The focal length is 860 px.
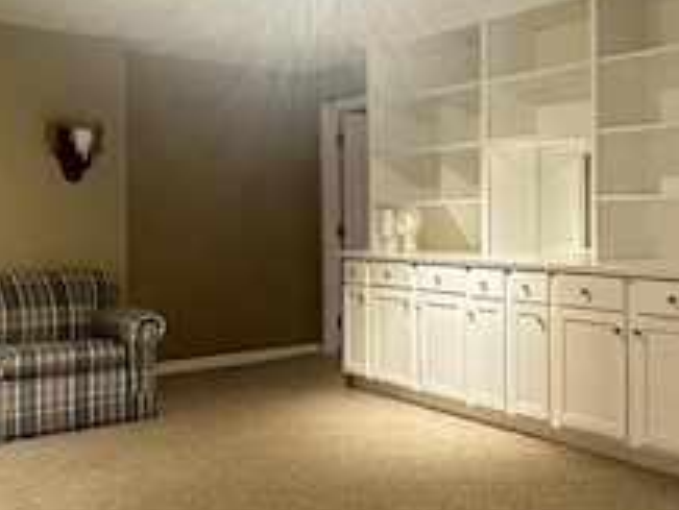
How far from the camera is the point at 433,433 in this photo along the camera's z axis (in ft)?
14.8

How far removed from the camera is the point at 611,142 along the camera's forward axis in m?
4.03

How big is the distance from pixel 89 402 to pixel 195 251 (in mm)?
1913

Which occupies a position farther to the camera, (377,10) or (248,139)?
(248,139)

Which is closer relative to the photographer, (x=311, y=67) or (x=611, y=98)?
(x=611, y=98)

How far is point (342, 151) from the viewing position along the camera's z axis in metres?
7.05

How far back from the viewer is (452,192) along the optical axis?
18.4 ft

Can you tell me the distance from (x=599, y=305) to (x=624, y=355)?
264mm

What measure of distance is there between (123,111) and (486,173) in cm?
260

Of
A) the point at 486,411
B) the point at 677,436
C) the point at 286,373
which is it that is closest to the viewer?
the point at 677,436

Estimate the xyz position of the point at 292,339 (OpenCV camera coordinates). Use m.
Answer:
(-0.31, 0.67, 7.13)

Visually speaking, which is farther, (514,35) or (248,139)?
(248,139)

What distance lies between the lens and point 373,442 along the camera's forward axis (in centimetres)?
438

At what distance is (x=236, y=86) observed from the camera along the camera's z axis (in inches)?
268

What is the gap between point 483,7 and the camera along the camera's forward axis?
15.4ft

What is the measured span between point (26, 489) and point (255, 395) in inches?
73.7

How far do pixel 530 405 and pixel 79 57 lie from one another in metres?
3.64

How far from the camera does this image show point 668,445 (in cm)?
352

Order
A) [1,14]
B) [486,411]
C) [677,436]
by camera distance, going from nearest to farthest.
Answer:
[677,436] < [486,411] < [1,14]

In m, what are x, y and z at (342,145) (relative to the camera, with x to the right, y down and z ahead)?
(0.08, -0.89, 7.06)

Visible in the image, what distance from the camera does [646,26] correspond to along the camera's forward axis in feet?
13.5

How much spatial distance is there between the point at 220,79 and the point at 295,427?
9.94ft

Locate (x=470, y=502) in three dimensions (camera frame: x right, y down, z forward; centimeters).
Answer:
(54, 98, 340)
